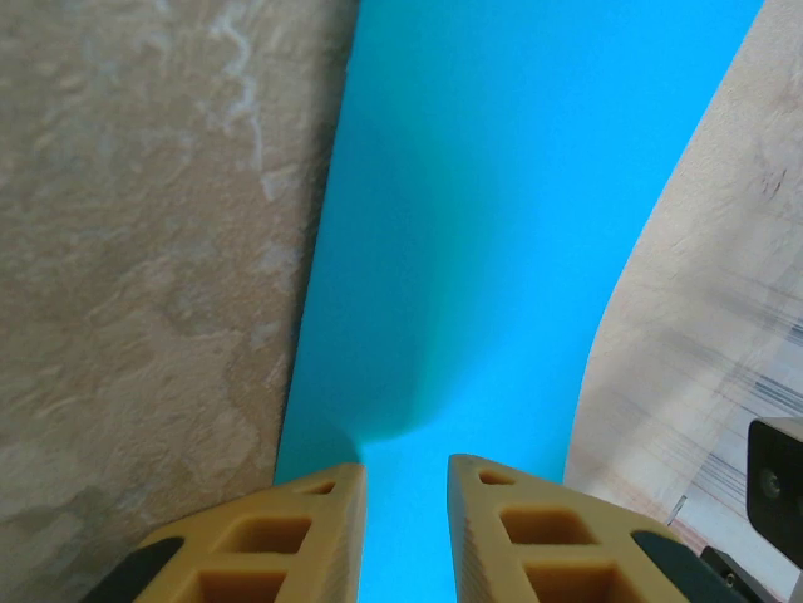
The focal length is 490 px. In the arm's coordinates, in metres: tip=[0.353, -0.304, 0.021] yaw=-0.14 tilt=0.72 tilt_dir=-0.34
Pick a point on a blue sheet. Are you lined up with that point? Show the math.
Blue sheet: pixel (515, 132)
Going straight down, the gripper lands at: (387, 464)
Error right in the picture ~ 0.026 m
Error up in the picture ~ 0.059 m
Picture right, in the arm's axes = (cos(yaw), sin(yaw)) = (cos(-0.14), sin(-0.14)) = (0.990, -0.140)
Picture up, in the arm's axes = (-sin(yaw), cos(yaw)) = (0.140, 0.990)
Move = error right * picture right + error up * picture up = 0.026 * (0.990, -0.140) + 0.059 * (0.140, 0.990) = (0.034, 0.055) m
New position = tip + move = (0.353, -0.304) + (0.034, 0.055) = (0.387, -0.249) m
Length of the move = sqrt(0.034**2 + 0.055**2) = 0.065 m
Lined up (within 0.02 m)? 0.065 >= 0.02, so no
